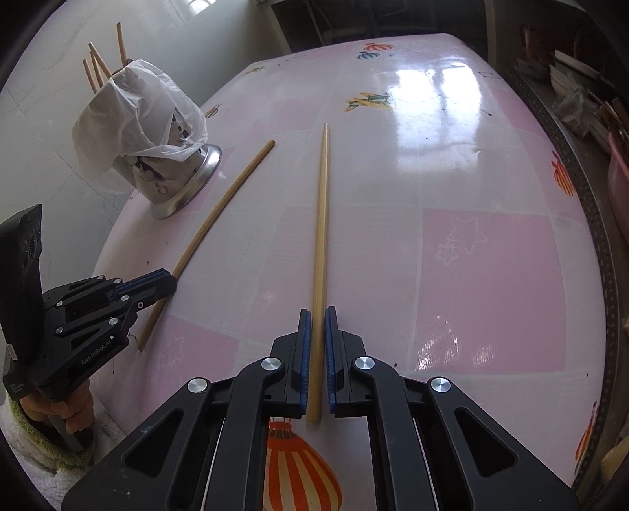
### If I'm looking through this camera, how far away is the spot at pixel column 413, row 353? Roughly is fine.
11 centimetres.

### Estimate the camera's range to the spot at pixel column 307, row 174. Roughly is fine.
19 centimetres.

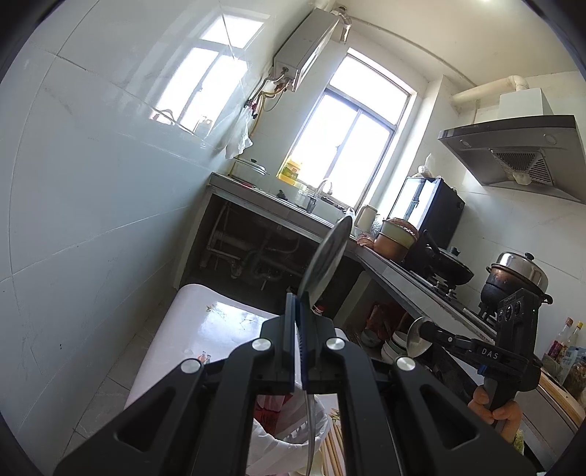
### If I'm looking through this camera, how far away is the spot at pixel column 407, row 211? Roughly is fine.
138 centimetres.

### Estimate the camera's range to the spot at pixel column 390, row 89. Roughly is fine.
167 centimetres.

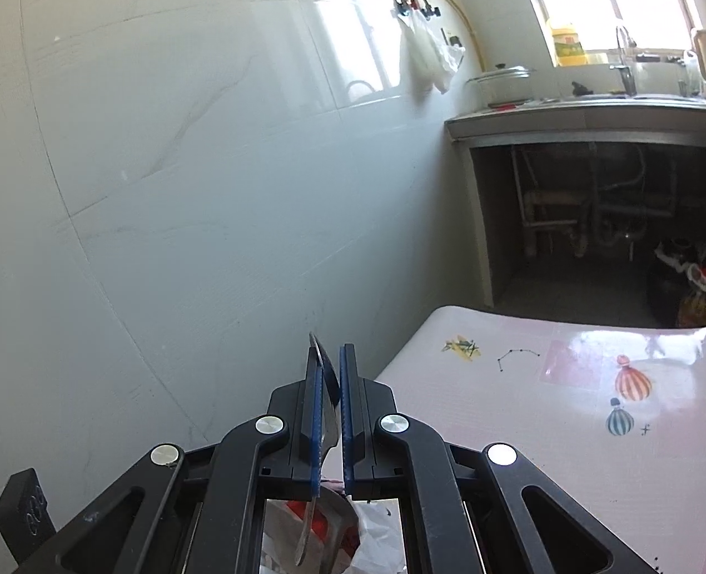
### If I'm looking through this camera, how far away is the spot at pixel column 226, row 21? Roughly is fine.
48 centimetres.

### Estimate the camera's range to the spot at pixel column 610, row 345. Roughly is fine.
41 centimetres.

